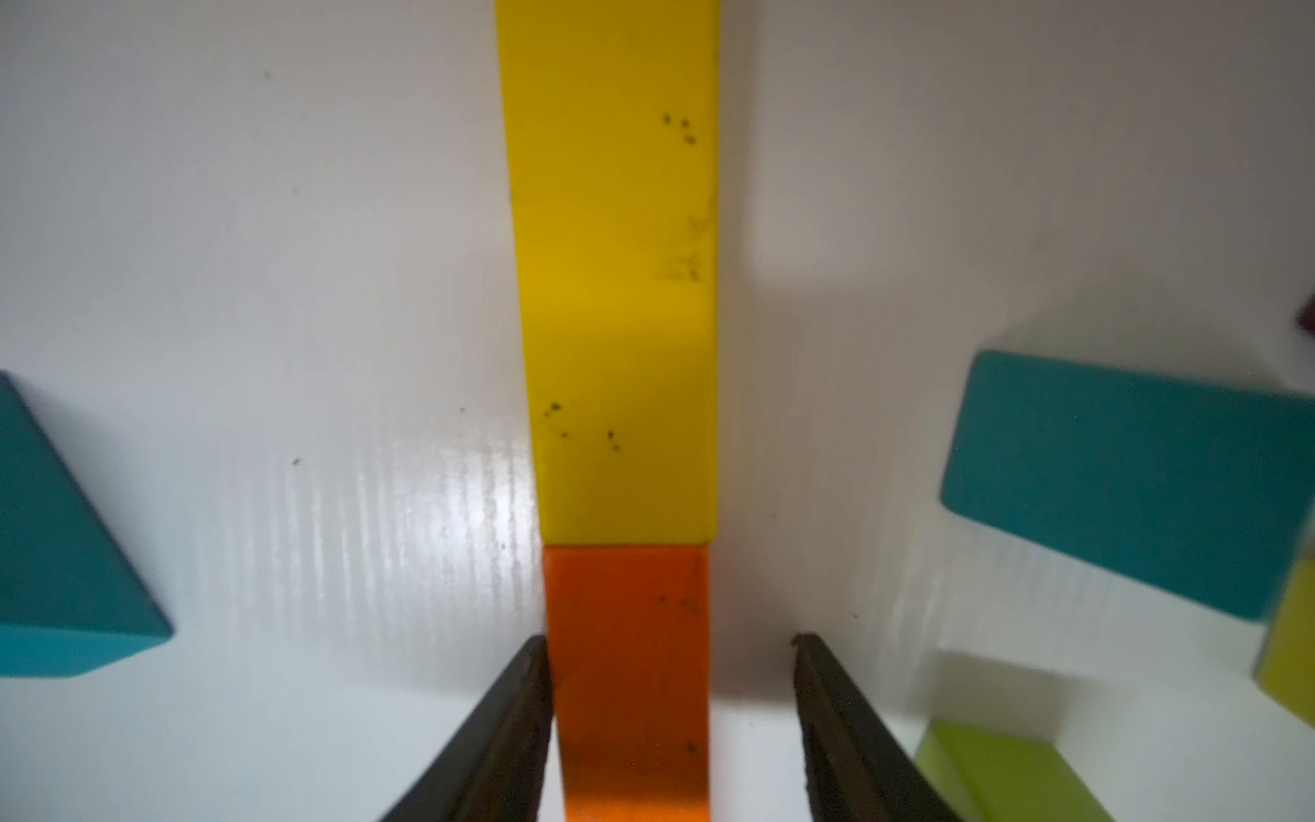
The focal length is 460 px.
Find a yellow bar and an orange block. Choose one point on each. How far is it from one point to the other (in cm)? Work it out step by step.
Yellow bar: pixel (623, 466), depth ≈ 7.6 cm
Orange block: pixel (627, 597), depth ≈ 8.1 cm
Difference in the image plane ≈ 2.2 cm
Depth difference = 8.1 - 7.6 = 0.5 cm
Total distance = √(difference in the image plane² + depth difference²) = √(2.2² + 0.5²) = 2.3 cm
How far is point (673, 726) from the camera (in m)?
0.086
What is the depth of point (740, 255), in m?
0.085
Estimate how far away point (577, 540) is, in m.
0.079
